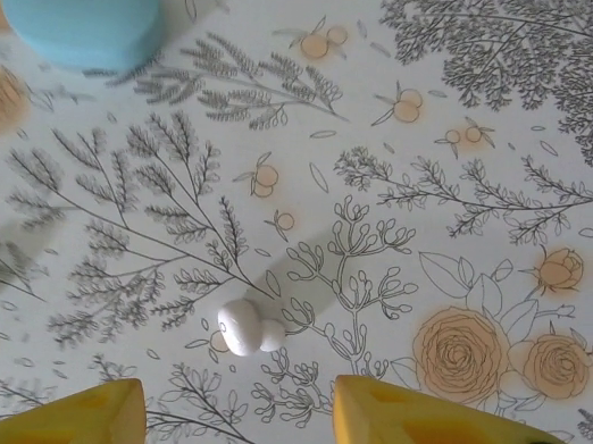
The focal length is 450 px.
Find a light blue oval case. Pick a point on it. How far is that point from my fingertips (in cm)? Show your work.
Where the fingertips would meet: pixel (239, 399), depth ≈ 9.3 cm
Light blue oval case: pixel (83, 9), depth ≈ 16.2 cm
Ahead = object depth − fingertip depth = 16.2 − 9.3 = 6.9 cm
Right of the fingertips ≈ -5.7 cm
Down from the fingertips ≈ -11.7 cm
Total distance = √(ahead² + right² + down²) = √(6.9² + (-5.7)² + (-11.7)²) = 14.7 cm
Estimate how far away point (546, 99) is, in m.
0.19
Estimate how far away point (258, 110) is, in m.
0.19
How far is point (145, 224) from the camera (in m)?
0.18
